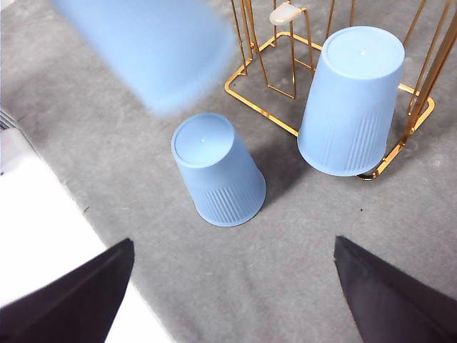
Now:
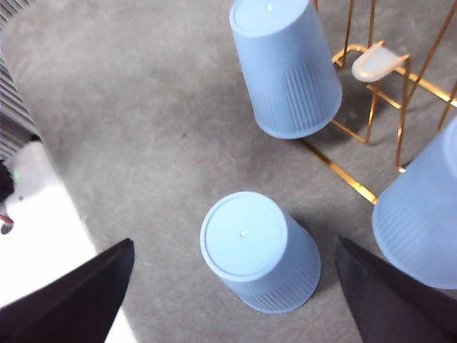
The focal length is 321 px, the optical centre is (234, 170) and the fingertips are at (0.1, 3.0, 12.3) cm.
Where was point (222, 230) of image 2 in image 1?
[188, 140]
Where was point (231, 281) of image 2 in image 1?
[193, 168]
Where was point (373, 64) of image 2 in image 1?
[281, 14]
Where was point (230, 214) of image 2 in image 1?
[193, 129]
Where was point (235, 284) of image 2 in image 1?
[196, 172]
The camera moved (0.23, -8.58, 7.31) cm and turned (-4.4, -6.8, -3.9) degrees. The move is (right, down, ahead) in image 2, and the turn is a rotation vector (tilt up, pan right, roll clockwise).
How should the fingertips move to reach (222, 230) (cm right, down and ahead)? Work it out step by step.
Same point in image 1: (188, 140)
Lens distortion: small
Without the rotation = (188, 140) rotated by (4.4, 6.8, 3.9) degrees = (229, 114)
Disparity in y = 114 - 230 = -116 px
Pixels from centre = 114 - 170 = -56 px
Depth = (focal length * move down - pixels from centre * move ahead) / disparity = (321 * (-8.58) - (-56) * 7.31) / (-116) = (-2754.18 - (-409.36)) / (-116) = -2344.82 / (-116) = 20.2 cm
Right of the camera = (x - centre x) * depth / focal length = (222 - 234) * 20.2 / 321 = -0.8 cm
Down from the camera = (y - centre y) * depth / focal length = (230 - 170) * 20.2 / 321 = 3.8 cm
From the fingertips = (right, down, depth) - fingertips = (-0.8, 3.8, 20.2) - (0.1, 3.0, 12.3) = (-0.9, 0.8, 7.9) cm
Would the fingertips close on that exact spot? no
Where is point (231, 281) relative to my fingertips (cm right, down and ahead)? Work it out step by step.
Same point in image 1: (193, 168)
Lens distortion: small
Without the rotation = (193, 168) rotated by (4.4, 6.8, 3.9) degrees = (232, 142)
Disparity in y = 142 - 281 = -139 px
Pixels from centre = 142 - 170 = -28 px
Depth = (focal length * move down - pixels from centre * move ahead) / disparity = (321 * (-8.58) - (-28) * 7.31) / (-139) = (-2754.18 - (-204.68)) / (-139) = -2549.5 / (-139) = 18.3 cm
Right of the camera = (x - centre x) * depth / focal length = (231 - 234) * 18.3 / 321 = -0.2 cm
Down from the camera = (y - centre y) * depth / focal length = (281 - 170) * 18.3 / 321 = 6.3 cm
From the fingertips = (right, down, depth) - fingertips = (-0.2, 6.3, 18.3) - (0.1, 3.0, 12.3) = (-0.3, 3.3, 6.0) cm
Would the fingertips close on that exact spot? no
